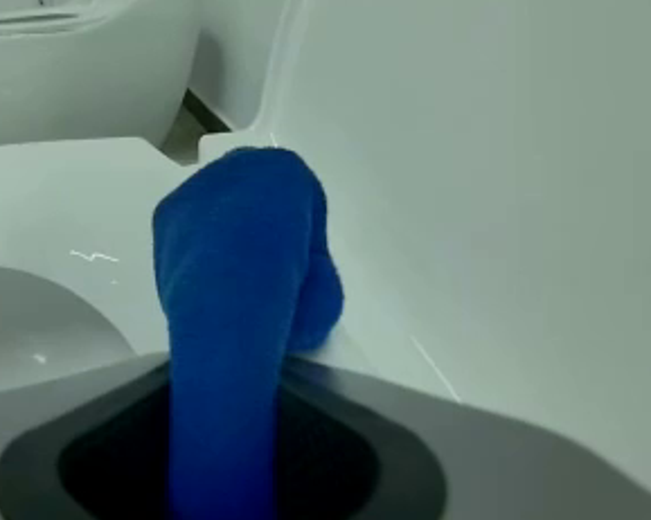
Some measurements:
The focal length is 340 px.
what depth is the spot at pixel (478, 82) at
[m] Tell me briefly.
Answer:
The spot at pixel (478, 82) is at a depth of 0.14 m.
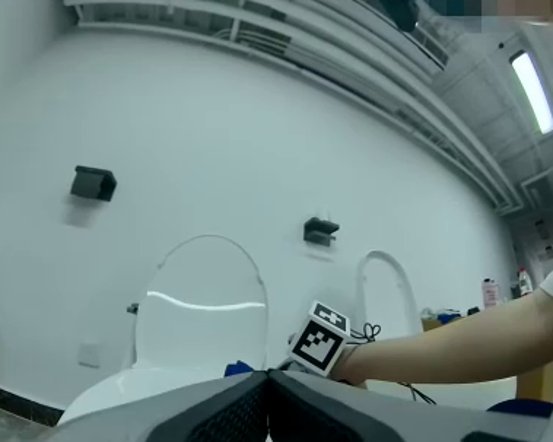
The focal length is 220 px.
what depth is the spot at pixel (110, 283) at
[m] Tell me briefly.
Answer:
The spot at pixel (110, 283) is at a depth of 0.72 m.
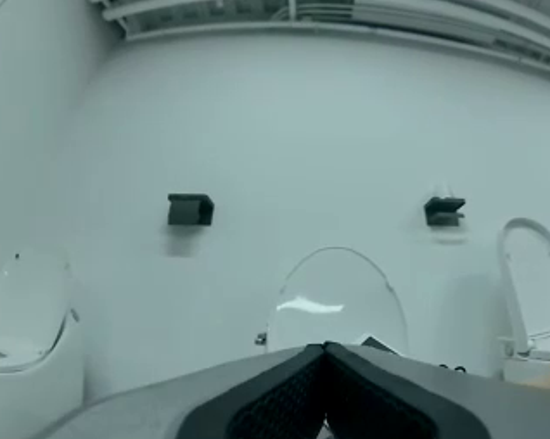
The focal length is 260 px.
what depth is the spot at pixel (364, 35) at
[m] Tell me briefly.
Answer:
The spot at pixel (364, 35) is at a depth of 1.61 m.
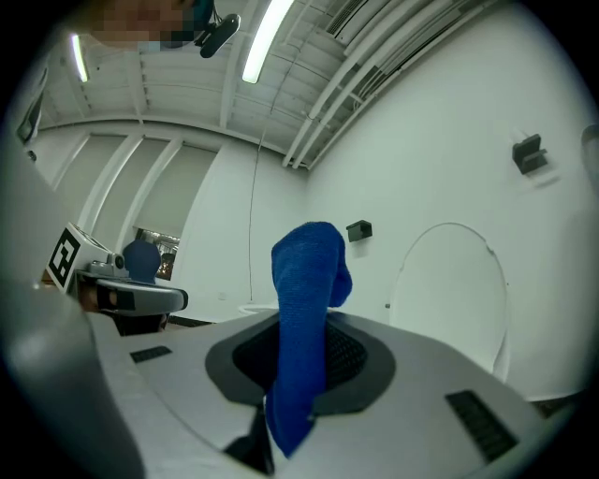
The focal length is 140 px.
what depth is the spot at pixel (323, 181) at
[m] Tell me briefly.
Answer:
The spot at pixel (323, 181) is at a depth of 1.84 m.
